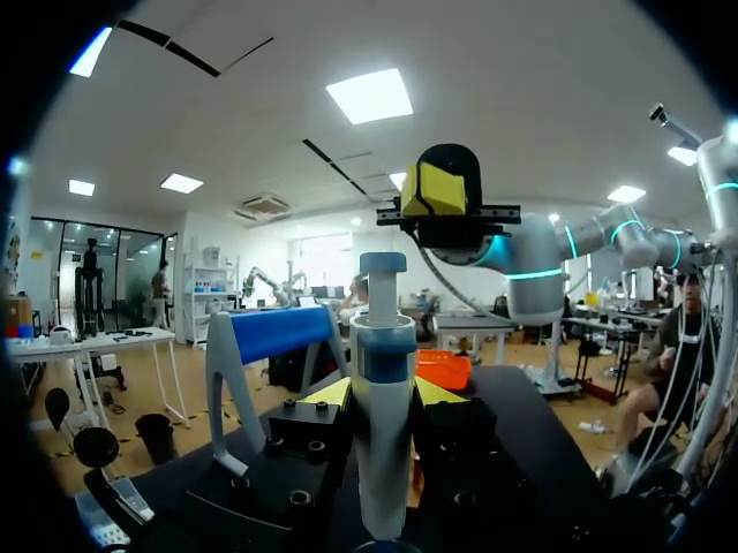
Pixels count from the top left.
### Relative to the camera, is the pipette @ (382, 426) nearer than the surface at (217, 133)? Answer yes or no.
yes

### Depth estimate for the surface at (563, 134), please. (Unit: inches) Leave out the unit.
64

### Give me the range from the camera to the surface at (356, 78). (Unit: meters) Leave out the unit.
1.30

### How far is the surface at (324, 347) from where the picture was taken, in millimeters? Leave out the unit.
1494

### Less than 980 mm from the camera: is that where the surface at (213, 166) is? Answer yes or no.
no

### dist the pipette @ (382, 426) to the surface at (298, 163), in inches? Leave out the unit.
127

